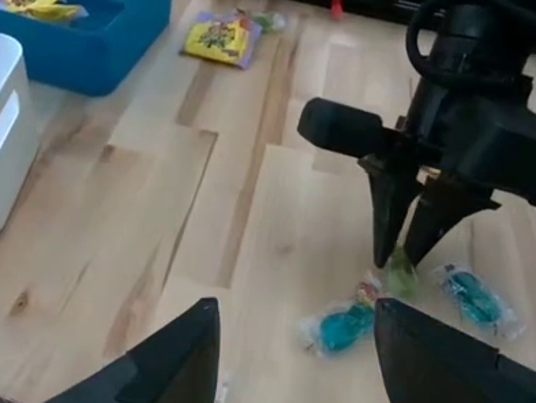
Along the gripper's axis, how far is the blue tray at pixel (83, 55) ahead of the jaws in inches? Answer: The blue tray at pixel (83, 55): 11.9 inches.
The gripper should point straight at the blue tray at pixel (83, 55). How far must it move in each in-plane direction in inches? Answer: 6.3 inches left and 2.9 inches up to line up with the blue tray at pixel (83, 55).
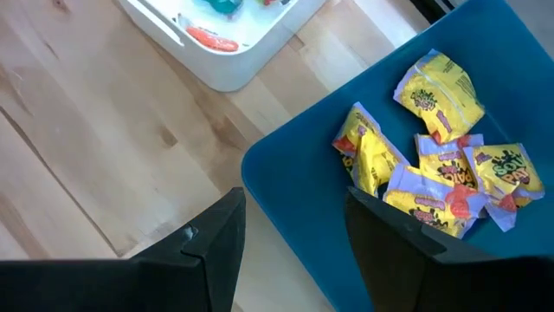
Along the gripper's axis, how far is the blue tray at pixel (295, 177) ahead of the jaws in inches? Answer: The blue tray at pixel (295, 177): 4.8 inches.
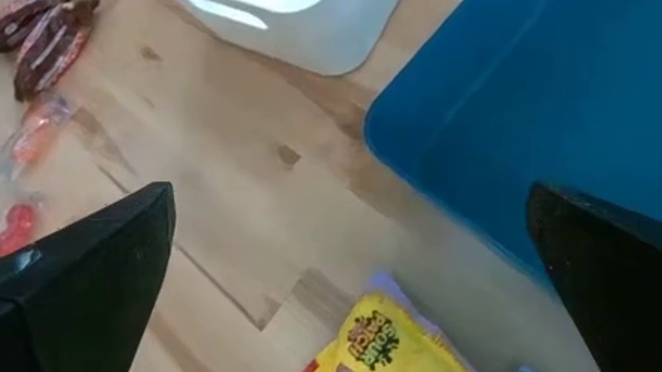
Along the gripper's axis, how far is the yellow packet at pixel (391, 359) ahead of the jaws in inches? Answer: The yellow packet at pixel (391, 359): 2.7 inches.
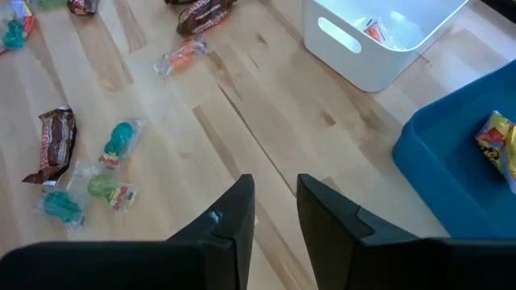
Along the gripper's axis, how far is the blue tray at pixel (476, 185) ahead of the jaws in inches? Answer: The blue tray at pixel (476, 185): 5.2 inches.
